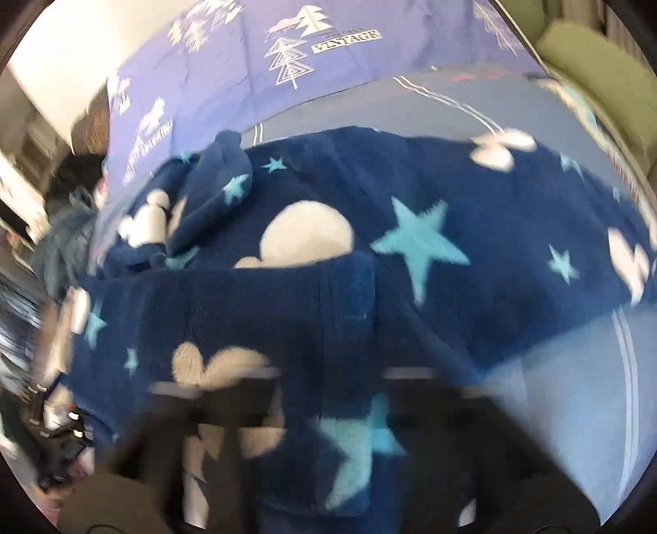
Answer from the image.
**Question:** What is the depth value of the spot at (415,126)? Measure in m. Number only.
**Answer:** 0.228

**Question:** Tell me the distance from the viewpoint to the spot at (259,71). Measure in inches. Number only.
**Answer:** 18.3

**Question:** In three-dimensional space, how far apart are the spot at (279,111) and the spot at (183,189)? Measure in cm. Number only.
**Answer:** 30.8

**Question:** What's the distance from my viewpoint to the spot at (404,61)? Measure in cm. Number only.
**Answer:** 40.5

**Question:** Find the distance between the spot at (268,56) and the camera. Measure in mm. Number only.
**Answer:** 462

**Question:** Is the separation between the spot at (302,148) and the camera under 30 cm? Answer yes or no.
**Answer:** yes

